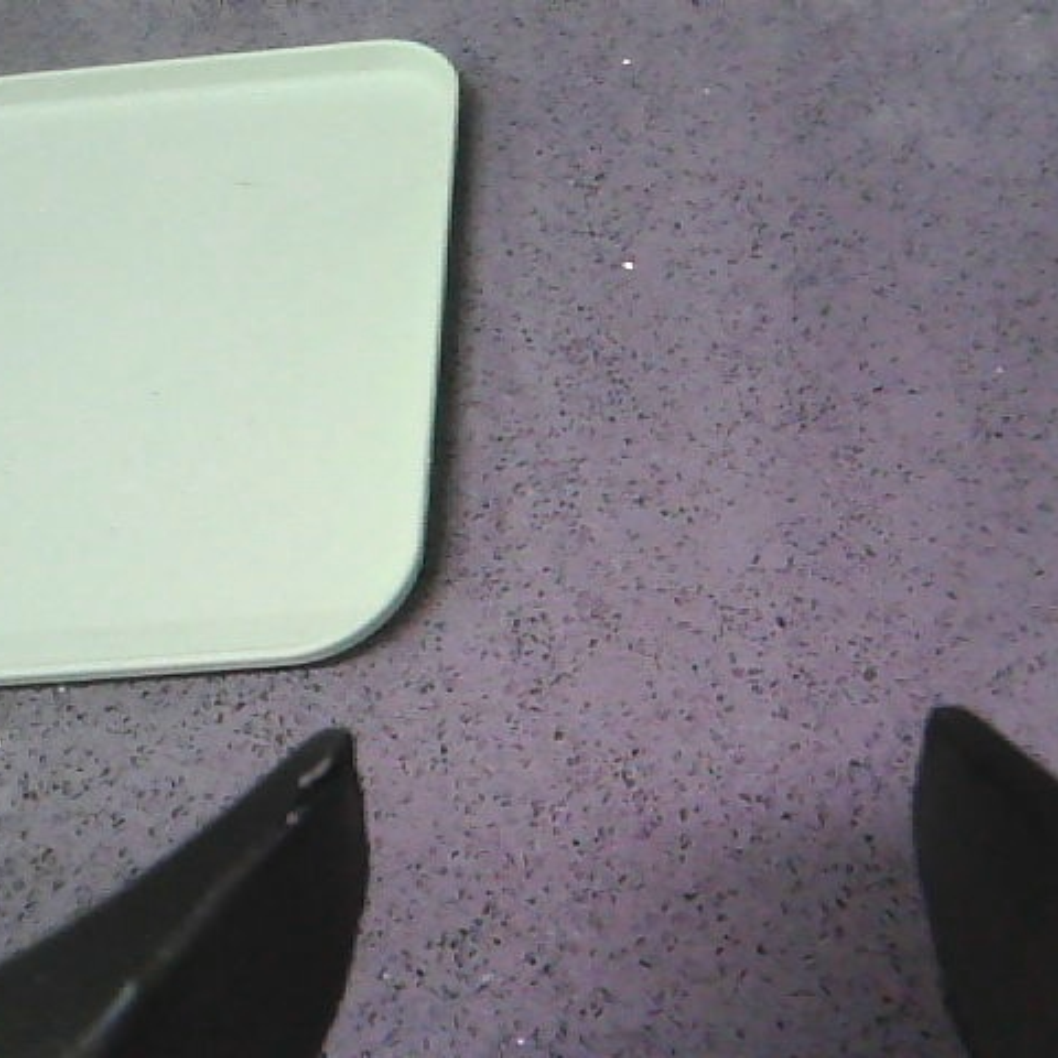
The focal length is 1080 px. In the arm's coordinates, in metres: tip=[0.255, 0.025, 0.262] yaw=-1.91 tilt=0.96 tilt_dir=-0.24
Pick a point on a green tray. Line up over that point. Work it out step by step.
Green tray: pixel (179, 353)
Going straight down, the gripper lands at: (761, 1033)
Gap right in the picture ≈ -0.178 m
Gap up in the picture ≈ 0.211 m
Picture right, in the arm's axes = (cos(yaw), sin(yaw)) = (cos(-1.91), sin(-1.91)) = (-0.333, -0.943)
Picture up, in the arm's axes = (-sin(yaw), cos(yaw)) = (0.943, -0.333)
Move = gap right * picture right + gap up * picture up = -0.178 * (-0.333, -0.943) + 0.211 * (0.943, -0.333) = (0.258, 0.098) m
Target = tip + move = (0.255, 0.025) + (0.258, 0.098) = (0.513, 0.123) m
Distance to move = sqrt(0.258^2 + 0.098^2) = 0.276 m
Lined up to begin with (within 0.02 m)? 0.276 >= 0.02, so no
